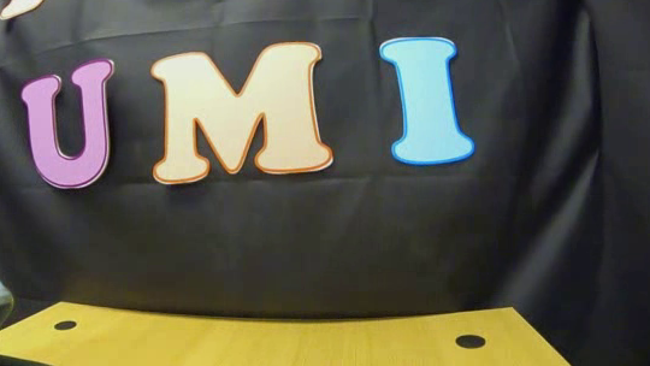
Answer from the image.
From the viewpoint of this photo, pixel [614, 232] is 76.3cm away.
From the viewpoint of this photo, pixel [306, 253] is 78.3cm away.
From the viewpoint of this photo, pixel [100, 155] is 76.0cm away.
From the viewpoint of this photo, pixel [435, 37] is 81.7cm away.
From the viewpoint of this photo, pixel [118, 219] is 77.2cm away.
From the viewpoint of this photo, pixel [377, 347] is 65.4cm away.
